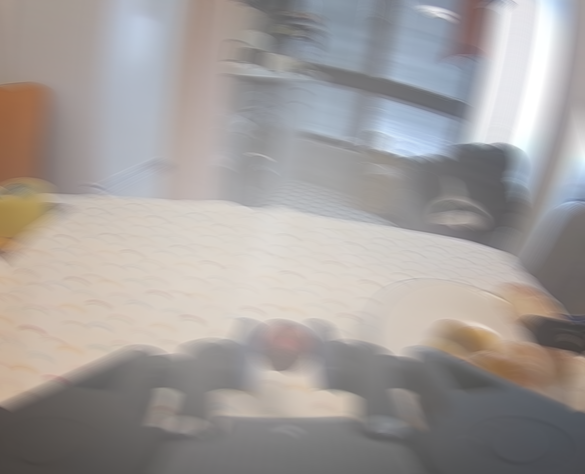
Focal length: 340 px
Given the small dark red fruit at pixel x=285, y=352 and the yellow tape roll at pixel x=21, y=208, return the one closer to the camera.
small dark red fruit
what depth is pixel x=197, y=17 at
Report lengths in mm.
895
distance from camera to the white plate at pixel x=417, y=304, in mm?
291
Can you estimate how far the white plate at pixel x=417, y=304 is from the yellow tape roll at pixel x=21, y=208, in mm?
445
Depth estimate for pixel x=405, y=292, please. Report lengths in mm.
289
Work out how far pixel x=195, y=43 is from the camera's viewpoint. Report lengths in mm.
945
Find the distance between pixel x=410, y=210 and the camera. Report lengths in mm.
1231
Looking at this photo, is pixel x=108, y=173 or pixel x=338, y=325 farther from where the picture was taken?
pixel x=108, y=173
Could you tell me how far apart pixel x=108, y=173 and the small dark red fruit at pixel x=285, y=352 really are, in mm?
882
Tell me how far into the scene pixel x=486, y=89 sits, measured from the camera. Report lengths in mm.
1903
